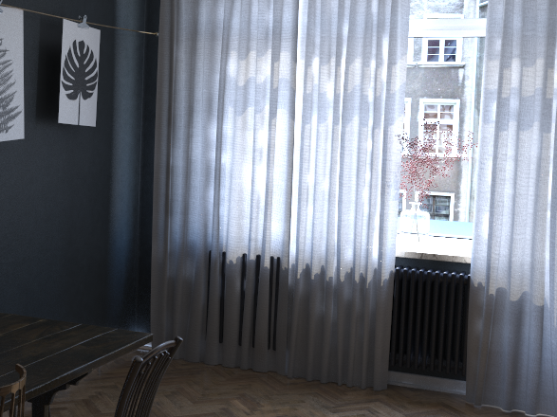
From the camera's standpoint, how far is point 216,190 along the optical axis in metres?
5.36

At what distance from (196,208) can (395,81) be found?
1.50 m

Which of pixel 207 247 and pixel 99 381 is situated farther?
pixel 207 247

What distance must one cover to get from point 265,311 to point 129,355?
1.01 m

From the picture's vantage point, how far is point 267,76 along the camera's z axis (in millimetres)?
5263

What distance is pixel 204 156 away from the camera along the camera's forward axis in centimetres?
536

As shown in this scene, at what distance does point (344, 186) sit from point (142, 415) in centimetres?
255

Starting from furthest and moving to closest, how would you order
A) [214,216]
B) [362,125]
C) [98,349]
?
[214,216]
[362,125]
[98,349]

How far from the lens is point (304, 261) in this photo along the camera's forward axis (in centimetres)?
522

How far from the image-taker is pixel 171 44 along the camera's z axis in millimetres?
5387

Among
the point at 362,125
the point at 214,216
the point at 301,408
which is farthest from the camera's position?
the point at 214,216

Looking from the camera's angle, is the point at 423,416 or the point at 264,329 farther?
the point at 264,329

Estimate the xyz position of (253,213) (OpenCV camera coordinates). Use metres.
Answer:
(-0.16, 0.03, 5.30)

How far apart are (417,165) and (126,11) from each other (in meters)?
2.10

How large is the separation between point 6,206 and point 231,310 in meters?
1.69

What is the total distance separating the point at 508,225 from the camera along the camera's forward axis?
4842mm

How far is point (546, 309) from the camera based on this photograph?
4803 millimetres

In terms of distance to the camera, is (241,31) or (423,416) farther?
(241,31)

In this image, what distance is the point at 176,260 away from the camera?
18.0ft

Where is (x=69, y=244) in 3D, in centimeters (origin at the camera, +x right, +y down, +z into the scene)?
(-124, 21, 492)

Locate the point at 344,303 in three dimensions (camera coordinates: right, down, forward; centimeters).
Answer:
(40, 58, 514)

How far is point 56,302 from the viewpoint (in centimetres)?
483

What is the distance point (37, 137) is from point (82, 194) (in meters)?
0.59
